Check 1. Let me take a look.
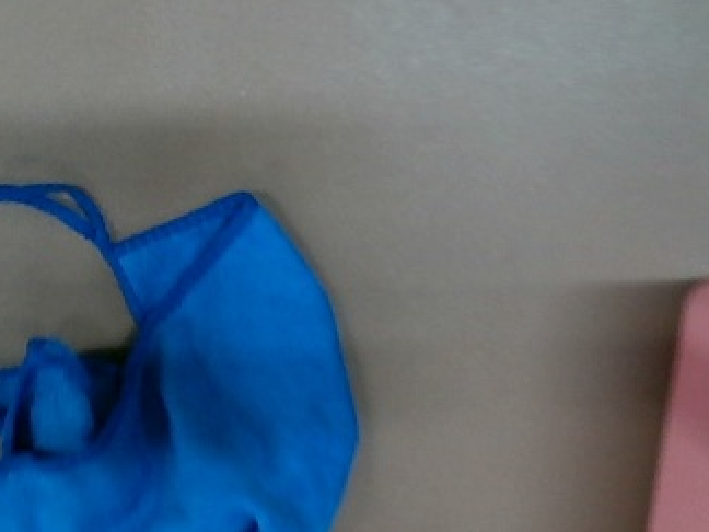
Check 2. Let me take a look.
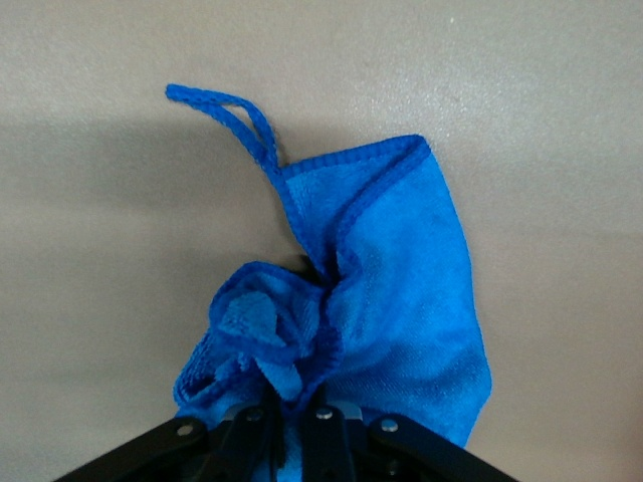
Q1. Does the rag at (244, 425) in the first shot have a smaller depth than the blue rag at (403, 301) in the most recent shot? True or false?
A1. false

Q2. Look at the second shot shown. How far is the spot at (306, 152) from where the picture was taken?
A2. 15 centimetres

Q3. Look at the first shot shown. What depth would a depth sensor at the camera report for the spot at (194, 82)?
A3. 31 centimetres

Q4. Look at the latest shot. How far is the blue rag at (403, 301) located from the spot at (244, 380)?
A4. 6 centimetres

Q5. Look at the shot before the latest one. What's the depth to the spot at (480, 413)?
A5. 34 centimetres

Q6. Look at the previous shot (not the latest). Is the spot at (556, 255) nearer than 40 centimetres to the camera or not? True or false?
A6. true

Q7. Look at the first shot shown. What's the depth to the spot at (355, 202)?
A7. 32 centimetres

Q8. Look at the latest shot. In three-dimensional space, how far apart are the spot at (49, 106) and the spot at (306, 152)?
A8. 10 centimetres

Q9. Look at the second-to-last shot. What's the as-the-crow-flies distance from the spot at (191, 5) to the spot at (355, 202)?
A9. 9 centimetres

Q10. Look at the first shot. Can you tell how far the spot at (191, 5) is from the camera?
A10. 30 centimetres

